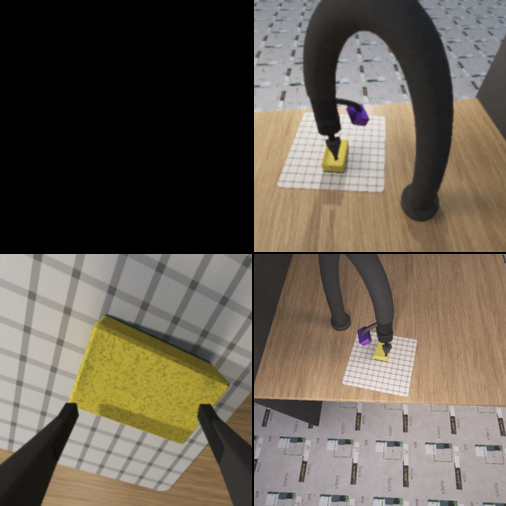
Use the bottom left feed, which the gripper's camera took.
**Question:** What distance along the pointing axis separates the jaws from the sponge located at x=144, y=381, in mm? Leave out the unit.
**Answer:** 9

